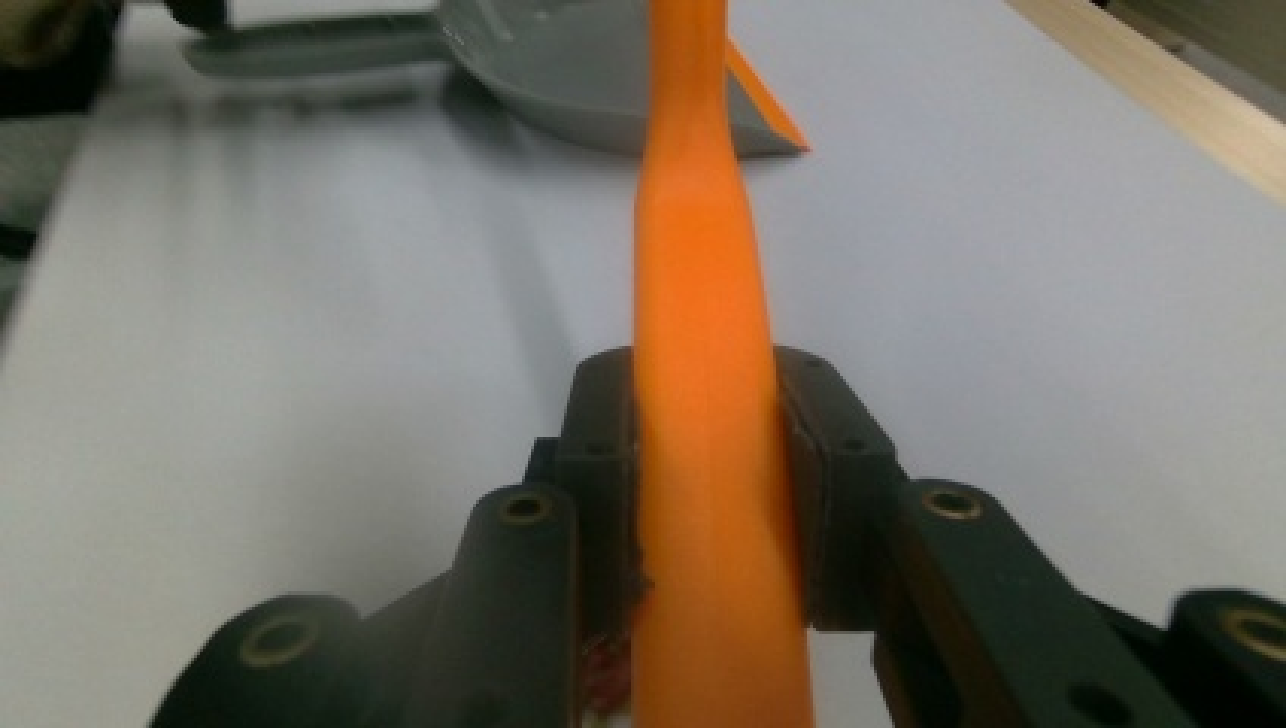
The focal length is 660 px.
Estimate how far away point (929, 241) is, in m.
0.26
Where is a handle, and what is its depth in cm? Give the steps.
Pixel: (362, 40)
Endpoints: (190, 58), (440, 35)
Span in pixels = √((440 - 190)² + (58 - 35)²) = 251 px
Physical span ≈ 10.2 cm
Distance from the camera = focal length × physical span / span in pixels = 660 × 10.2 / 251 = 26.8 cm
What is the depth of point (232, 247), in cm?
25.4
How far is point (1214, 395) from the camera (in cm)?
22.0
